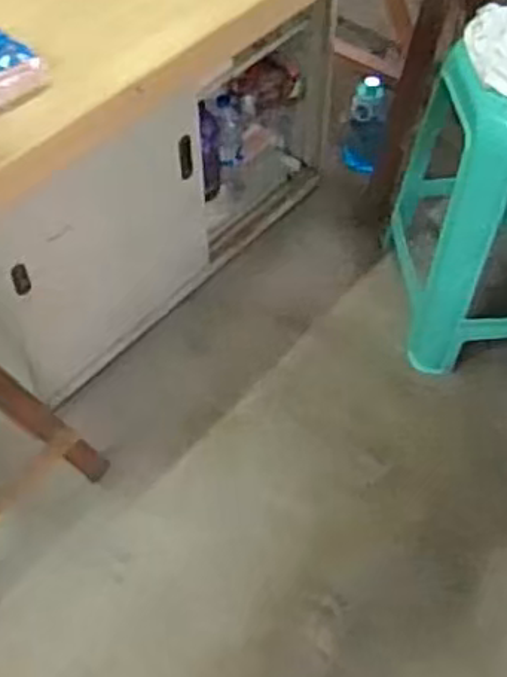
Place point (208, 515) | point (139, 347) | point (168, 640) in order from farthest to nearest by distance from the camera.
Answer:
point (139, 347), point (208, 515), point (168, 640)

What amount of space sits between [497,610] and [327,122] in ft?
3.563

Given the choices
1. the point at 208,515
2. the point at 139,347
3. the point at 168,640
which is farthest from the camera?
the point at 139,347

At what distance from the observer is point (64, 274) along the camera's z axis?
151.8 centimetres

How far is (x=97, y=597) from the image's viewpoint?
59.15 inches

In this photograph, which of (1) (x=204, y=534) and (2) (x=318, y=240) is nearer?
(1) (x=204, y=534)

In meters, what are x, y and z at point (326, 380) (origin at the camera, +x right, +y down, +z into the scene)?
(0.146, 0.082, 1.725)

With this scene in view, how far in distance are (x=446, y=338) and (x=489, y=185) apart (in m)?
0.340

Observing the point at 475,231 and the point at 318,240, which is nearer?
the point at 475,231

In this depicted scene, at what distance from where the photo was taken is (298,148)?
1.987 m

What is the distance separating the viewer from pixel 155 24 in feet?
3.663

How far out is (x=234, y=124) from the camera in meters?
1.867

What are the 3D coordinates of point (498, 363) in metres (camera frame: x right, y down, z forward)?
(0.493, 0.050, 1.725)

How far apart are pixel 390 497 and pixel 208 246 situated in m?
0.657

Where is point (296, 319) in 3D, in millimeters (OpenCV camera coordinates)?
(98, -45, 1949)

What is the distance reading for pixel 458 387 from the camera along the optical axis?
1711mm

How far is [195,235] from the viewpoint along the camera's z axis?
1.798 metres

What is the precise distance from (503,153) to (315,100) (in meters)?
0.562

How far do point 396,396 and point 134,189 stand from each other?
2.103 feet

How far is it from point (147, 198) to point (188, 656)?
79.3 centimetres

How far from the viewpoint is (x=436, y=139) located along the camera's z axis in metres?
1.793

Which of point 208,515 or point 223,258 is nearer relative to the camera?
point 208,515

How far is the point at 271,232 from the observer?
1947 millimetres
